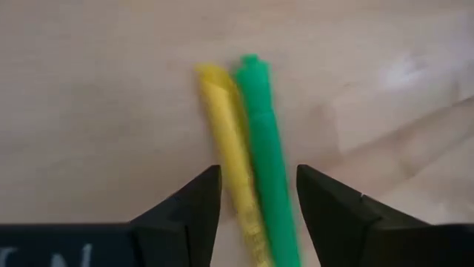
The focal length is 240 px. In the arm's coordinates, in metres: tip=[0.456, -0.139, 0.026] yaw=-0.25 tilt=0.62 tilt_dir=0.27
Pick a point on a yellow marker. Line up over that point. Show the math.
Yellow marker: at (231, 160)
Where the gripper would land: (241, 171)
Gap right in the image ≈ -0.006 m
Gap up in the image ≈ 0.006 m
Image right, in the arm's axes = (cos(yaw), sin(yaw)) = (cos(-0.25), sin(-0.25)) = (0.969, -0.247)
Image up, in the arm's axes = (-sin(yaw), cos(yaw)) = (0.247, 0.969)
Move = gap right × image right + gap up × image up = -0.006 × (0.969, -0.247) + 0.006 × (0.247, 0.969) = (-0.004, 0.007) m
Target = tip + move = (0.456, -0.139) + (-0.004, 0.007) = (0.452, -0.132) m
Distance to move = √((-0.004)² + 0.007²) = 0.008 m
Lined up before moving (within 0.02 m)? 0.008 < 0.02, so yes
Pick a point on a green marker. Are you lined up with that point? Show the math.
Green marker: at (268, 160)
Where the gripper would land: (241, 171)
Gap right in the image ≈ 0.013 m
Gap up in the image ≈ 0.005 m
Image right, in the arm's axes = (cos(yaw), sin(yaw)) = (cos(-0.25), sin(-0.25)) = (0.969, -0.247)
Image up, in the arm's axes = (-sin(yaw), cos(yaw)) = (0.247, 0.969)
Move = gap right × image right + gap up × image up = 0.013 × (0.969, -0.247) + 0.005 × (0.247, 0.969) = (0.014, 0.002) m
Target = tip + move = (0.456, -0.139) + (0.014, 0.002) = (0.470, -0.137) m
Distance to move = √(0.014² + 0.002²) = 0.014 m
Lined up (within 0.02 m)? 0.014 < 0.02, so yes
